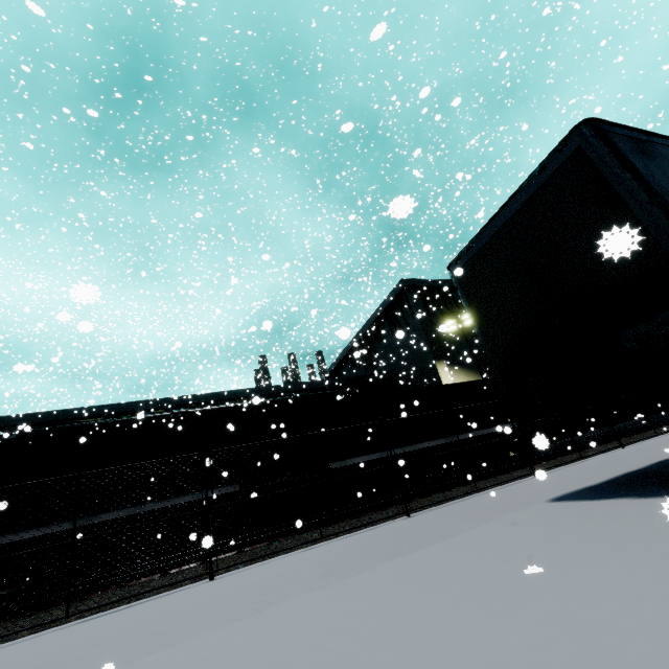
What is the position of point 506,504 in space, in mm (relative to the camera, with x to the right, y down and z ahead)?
(3857, 3811, 7504)

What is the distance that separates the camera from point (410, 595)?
2273 millimetres

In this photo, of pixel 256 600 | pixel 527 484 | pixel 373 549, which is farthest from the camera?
pixel 527 484

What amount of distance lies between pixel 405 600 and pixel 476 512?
19.9 feet

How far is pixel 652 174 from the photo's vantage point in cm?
339

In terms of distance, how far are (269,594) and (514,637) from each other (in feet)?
12.2

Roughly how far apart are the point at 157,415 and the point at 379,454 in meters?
20.4

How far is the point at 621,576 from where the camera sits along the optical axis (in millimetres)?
1790

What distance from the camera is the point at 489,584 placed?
6.97 feet

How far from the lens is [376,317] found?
3319cm

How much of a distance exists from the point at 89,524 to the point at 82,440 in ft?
7.79

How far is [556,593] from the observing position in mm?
1786

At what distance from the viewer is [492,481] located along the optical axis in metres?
9.34

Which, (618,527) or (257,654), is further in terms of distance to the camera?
(618,527)

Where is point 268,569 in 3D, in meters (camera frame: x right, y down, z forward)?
(-1.10, 3.89, 5.55)

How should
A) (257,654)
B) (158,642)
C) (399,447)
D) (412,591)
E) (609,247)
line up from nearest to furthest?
(609,247) → (257,654) → (412,591) → (158,642) → (399,447)

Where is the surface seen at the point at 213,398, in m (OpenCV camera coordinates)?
(-10.43, 5.56, 28.91)

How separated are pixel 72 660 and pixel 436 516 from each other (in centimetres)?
626

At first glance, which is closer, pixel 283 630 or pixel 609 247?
pixel 609 247

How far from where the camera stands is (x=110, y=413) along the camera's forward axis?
1023 inches

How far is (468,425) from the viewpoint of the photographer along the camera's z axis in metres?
15.6

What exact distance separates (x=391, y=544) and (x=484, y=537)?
2.95 meters

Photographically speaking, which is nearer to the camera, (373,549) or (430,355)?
(373,549)
